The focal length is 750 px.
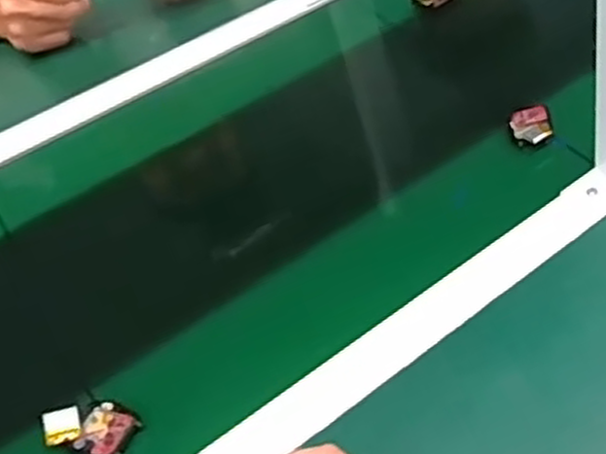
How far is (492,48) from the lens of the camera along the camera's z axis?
1.032m

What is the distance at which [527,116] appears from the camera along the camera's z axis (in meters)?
0.630

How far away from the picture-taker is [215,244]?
125.8 centimetres

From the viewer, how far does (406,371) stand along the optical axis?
50.5cm

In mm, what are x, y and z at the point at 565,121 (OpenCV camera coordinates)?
(226, -92, 613)

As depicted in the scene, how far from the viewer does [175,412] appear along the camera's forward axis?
0.553 m

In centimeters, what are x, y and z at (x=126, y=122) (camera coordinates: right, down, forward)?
(-16.6, -10.7, 83.6)

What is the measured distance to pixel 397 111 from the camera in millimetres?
936

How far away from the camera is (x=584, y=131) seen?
0.600 meters

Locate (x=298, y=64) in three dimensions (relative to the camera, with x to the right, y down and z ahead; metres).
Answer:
(0.002, -0.190, 0.902)

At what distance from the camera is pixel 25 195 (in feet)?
2.398

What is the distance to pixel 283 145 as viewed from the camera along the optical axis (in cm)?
123.9
